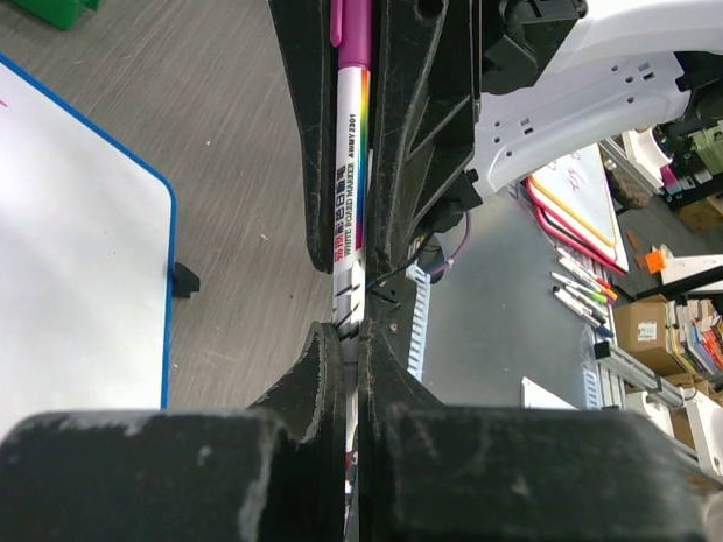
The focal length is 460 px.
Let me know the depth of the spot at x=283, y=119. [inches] 21.9 inches.
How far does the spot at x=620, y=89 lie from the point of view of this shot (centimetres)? 40.2 centimetres.
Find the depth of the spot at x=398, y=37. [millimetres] 138 millimetres.
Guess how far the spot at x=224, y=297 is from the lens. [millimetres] 417 millimetres.
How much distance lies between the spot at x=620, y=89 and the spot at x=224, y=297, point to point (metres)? 0.400 metres.
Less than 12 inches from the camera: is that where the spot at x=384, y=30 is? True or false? True.
